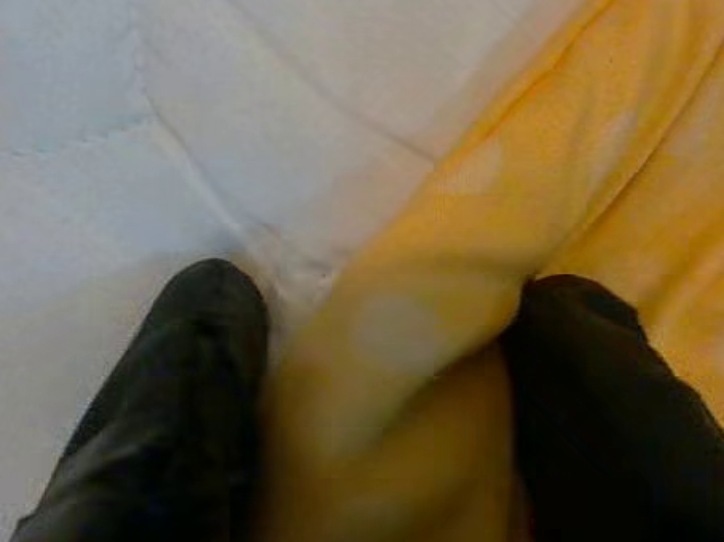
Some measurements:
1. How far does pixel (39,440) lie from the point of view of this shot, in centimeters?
Roughly 8.8 cm.
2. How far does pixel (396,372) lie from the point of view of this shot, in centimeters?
Roughly 7.7 cm.
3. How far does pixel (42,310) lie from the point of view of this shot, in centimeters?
Roughly 8.9 cm.
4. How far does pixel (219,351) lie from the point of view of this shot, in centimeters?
Roughly 7.4 cm.
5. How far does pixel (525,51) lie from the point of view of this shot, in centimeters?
Roughly 9.6 cm.
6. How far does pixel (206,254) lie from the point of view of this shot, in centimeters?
Roughly 9.5 cm.
